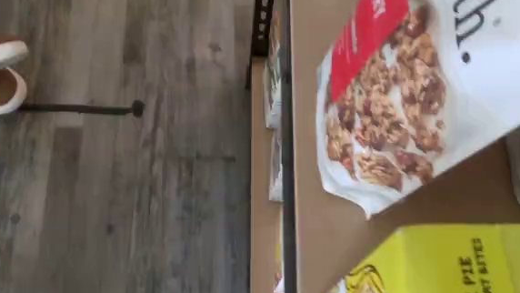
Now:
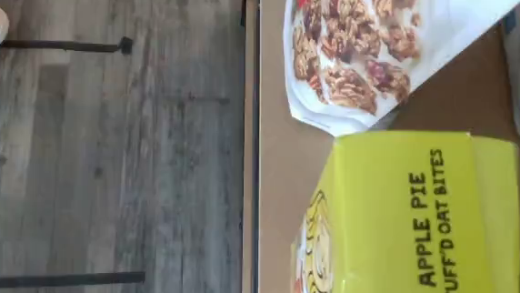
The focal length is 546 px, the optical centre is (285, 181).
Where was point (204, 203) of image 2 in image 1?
[211, 258]
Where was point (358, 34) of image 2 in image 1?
[389, 130]
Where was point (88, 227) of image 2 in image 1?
[99, 283]
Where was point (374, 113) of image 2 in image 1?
[399, 190]
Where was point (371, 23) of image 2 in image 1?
[401, 123]
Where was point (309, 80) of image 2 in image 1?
[342, 161]
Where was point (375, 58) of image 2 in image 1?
[404, 149]
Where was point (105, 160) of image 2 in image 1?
[116, 217]
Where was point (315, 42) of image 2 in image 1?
[349, 132]
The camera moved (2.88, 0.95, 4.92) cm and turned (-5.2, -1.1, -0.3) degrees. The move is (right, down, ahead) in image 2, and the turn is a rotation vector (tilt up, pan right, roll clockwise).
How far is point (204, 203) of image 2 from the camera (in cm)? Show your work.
Match in image 1: (211, 258)
Lens distortion: small
With the camera's turn undone = (211, 258) rotated by (5.2, 1.1, 0.3) degrees = (222, 207)
Disparity in x = 222 - 204 = 18 px
Pixels from centre = 222 - 285 = -63 px
Depth = (focal length * move right - pixels from centre * move ahead) / disparity = (546 * 2.88 - (-63) * 4.92) / 18 = (1572.48 - (-309.96)) / 18 = 1882.44 / 18 = 104.6 cm
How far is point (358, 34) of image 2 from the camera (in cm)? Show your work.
Match in image 1: (389, 130)
Lens distortion: small
With the camera's turn undone = (389, 130) rotated by (5.2, 1.1, 0.3) degrees = (402, 80)
Disparity in y = 80 - 34 = 46 px
Pixels from centre = 80 - 181 = -101 px
Depth = (focal length * move down - pixels from centre * move ahead) / disparity = (546 * 0.95 - (-101) * 4.92) / 46 = (518.7 - (-496.92)) / 46 = 1015.62 / 46 = 22.1 cm
